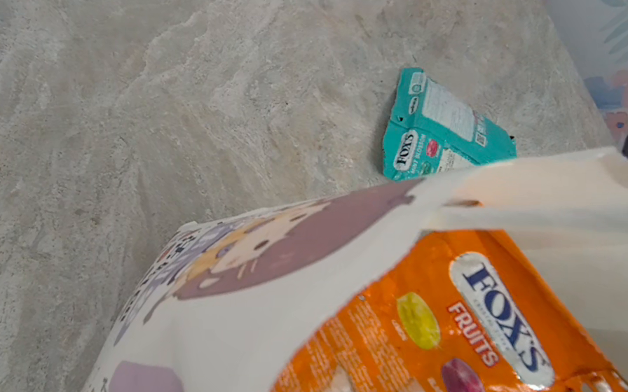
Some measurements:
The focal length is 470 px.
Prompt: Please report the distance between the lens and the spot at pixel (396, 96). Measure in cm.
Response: The camera is 53.8 centimeters from the spot at pixel (396, 96).

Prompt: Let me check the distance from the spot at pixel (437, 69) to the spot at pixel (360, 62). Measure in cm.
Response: It comes to 11.4 centimeters.

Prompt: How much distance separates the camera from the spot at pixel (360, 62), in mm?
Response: Somewhere near 528 millimeters.

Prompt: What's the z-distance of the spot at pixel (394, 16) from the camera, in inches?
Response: Roughly 23.0 inches.

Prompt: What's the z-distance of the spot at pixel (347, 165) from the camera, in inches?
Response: Roughly 18.6 inches from the viewpoint.

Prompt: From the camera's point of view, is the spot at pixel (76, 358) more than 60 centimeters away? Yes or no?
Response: no

